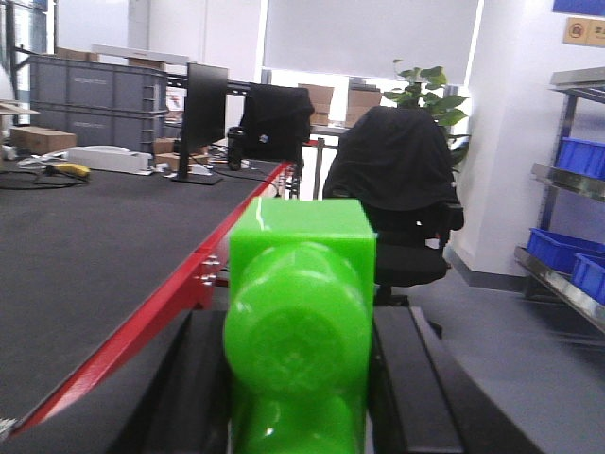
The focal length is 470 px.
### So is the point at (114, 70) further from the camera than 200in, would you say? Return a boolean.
false

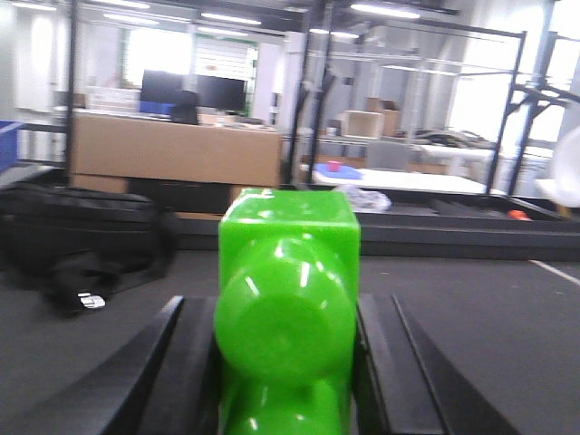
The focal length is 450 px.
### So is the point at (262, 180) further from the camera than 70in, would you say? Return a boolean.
false

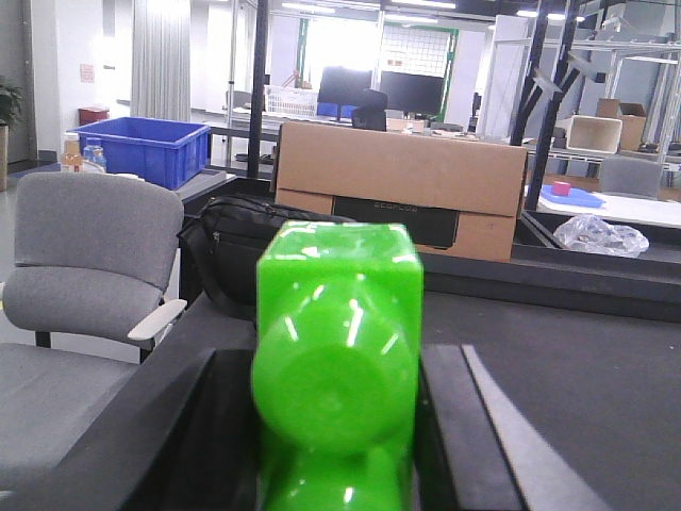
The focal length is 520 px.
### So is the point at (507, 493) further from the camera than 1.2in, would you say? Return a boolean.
true

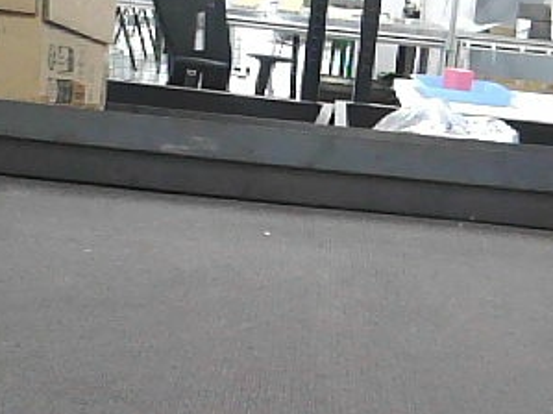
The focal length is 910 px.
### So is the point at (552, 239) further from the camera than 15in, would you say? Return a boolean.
true

